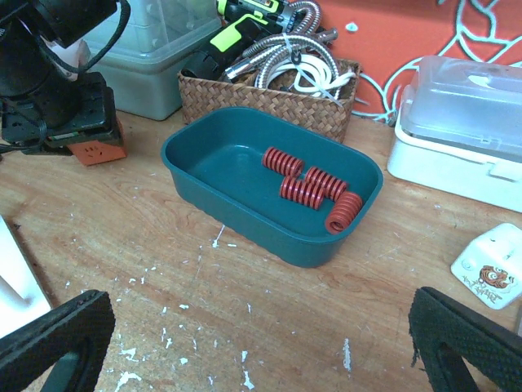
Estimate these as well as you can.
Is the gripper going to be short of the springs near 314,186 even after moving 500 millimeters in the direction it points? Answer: no
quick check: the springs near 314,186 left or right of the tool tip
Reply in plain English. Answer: To line up with the springs near 314,186, the gripper must shift right.
